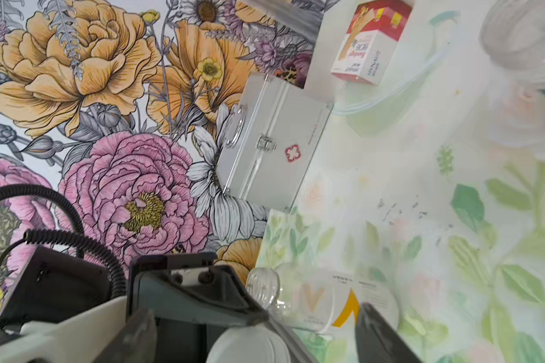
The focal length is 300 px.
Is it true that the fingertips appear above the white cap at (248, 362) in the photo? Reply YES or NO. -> YES
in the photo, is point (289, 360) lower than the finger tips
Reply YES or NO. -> YES
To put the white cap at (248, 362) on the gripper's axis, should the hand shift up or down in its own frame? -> down
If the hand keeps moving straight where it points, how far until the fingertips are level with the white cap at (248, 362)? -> 1.9 centimeters
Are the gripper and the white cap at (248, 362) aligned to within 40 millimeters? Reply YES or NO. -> NO
